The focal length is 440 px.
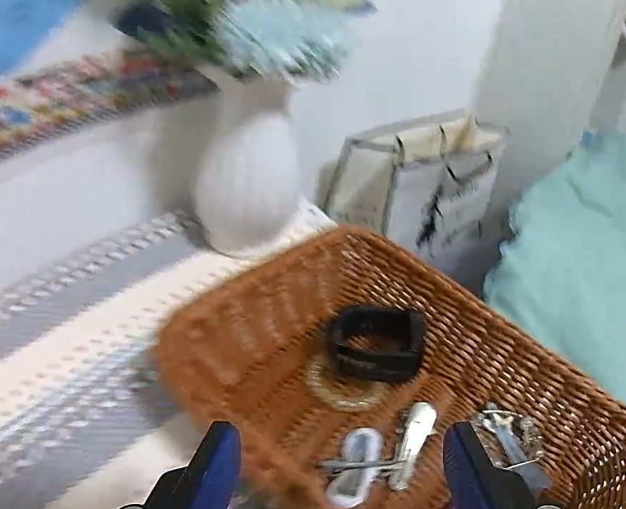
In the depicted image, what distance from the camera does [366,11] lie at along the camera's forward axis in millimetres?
438

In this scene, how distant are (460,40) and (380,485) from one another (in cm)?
66.8

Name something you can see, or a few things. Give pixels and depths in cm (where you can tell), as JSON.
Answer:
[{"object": "pale blue clip", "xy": [355, 462], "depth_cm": 22.4}, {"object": "black band", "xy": [375, 343]}, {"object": "teal bed", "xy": [590, 270], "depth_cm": 42.7}, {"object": "brown wicker basket", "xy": [590, 419], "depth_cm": 23.6}]

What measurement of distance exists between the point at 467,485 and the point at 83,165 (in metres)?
0.361

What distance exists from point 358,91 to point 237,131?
0.267 m

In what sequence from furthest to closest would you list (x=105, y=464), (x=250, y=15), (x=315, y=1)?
(x=315, y=1) > (x=250, y=15) > (x=105, y=464)

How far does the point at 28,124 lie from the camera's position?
0.901ft

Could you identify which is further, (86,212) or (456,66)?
(456,66)

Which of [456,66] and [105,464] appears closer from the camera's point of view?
[105,464]

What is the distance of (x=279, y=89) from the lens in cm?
30.5

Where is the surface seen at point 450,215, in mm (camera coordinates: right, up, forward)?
(218, 66, 676)

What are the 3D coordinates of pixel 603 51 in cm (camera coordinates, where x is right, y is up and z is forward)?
(48.0, 37.0, 57.0)

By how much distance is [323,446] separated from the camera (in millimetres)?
240

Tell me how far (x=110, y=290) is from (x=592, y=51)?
781mm

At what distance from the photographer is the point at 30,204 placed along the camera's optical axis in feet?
1.006

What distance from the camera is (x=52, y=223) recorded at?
1.082ft

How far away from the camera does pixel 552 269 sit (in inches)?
15.11

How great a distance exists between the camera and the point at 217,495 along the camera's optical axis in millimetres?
89
